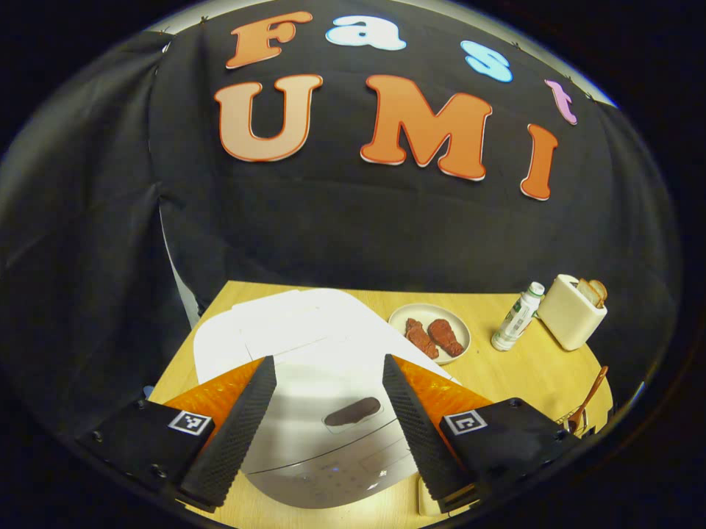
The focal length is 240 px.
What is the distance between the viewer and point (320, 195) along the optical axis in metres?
0.61

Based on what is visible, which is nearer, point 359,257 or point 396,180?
point 396,180

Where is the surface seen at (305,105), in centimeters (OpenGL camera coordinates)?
(-10.6, 46.5, -46.4)

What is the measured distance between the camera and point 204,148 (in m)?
0.53

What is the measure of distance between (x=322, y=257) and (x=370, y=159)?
0.35m

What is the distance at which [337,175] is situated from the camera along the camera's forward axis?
57.6 centimetres

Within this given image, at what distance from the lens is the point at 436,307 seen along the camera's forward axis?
1.899 feet

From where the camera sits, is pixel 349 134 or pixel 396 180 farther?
pixel 396 180

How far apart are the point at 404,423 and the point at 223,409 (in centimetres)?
8.9

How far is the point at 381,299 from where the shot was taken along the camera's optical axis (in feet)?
2.14

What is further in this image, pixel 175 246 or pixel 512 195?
pixel 175 246

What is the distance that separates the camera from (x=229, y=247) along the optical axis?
721mm

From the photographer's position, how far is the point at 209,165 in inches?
22.37

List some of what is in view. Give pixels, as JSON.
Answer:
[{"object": "white rice cooker", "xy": [312, 382]}]

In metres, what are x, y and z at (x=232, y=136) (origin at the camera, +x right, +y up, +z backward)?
(-0.330, 0.421, -0.510)

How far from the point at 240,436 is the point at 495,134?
80.8cm

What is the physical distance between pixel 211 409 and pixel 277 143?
0.65 meters

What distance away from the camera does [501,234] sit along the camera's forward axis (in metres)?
0.65
